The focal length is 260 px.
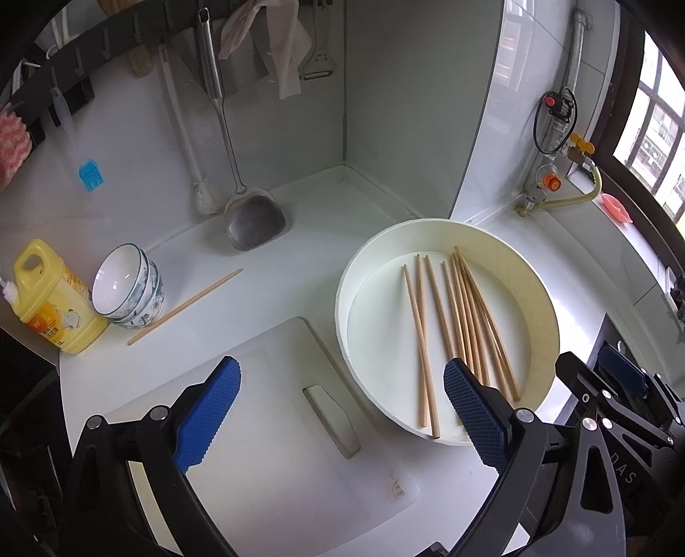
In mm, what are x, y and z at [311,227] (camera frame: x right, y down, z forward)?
(-54, -104, 453)

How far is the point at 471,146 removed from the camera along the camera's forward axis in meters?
0.262

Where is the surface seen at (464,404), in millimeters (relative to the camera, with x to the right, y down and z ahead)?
(48, 46, 87)

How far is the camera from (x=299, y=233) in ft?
1.462

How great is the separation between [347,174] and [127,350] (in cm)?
53.5

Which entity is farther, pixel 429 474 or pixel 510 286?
pixel 510 286

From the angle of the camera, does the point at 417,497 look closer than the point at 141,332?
Yes

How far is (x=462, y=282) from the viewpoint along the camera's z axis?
350mm

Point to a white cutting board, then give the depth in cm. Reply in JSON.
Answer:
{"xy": [266, 429], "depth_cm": 26.0}

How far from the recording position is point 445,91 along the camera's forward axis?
24.0 centimetres

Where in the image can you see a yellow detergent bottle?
(56,296)

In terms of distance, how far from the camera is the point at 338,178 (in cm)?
52.4

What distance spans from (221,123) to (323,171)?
25.7 cm

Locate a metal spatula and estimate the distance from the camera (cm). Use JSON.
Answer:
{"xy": [253, 215], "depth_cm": 37.9}

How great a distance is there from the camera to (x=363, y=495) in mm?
220

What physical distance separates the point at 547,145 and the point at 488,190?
18.8 centimetres

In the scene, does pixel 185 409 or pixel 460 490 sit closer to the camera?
pixel 185 409

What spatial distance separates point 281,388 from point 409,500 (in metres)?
0.204

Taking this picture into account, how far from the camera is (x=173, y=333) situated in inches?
13.28

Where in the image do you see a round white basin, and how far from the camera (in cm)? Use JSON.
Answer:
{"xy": [531, 276], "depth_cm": 30.4}

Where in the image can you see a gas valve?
[557,141]

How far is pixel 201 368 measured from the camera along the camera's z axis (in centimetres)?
29.7
